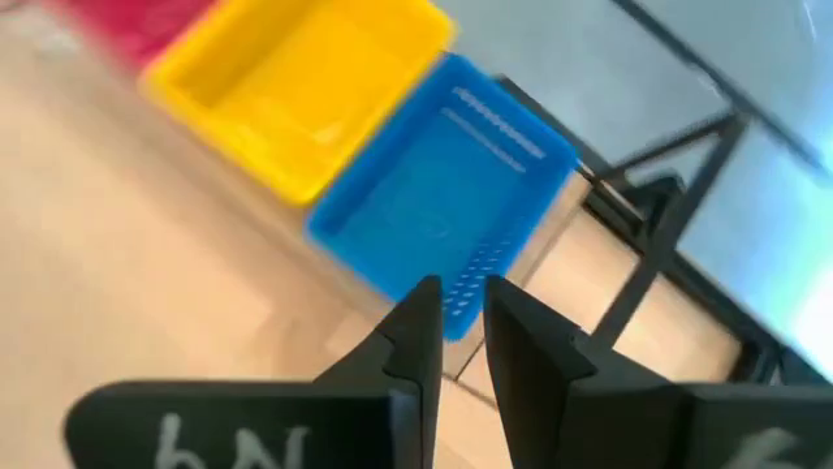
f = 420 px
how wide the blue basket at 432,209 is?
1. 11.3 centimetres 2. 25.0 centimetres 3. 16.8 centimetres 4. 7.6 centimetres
1. 11.3 centimetres
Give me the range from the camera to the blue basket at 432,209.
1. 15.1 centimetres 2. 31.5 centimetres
2. 31.5 centimetres
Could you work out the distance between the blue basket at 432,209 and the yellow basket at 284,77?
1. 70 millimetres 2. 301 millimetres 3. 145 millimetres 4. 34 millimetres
3. 145 millimetres
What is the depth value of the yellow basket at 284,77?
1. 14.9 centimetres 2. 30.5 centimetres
2. 30.5 centimetres
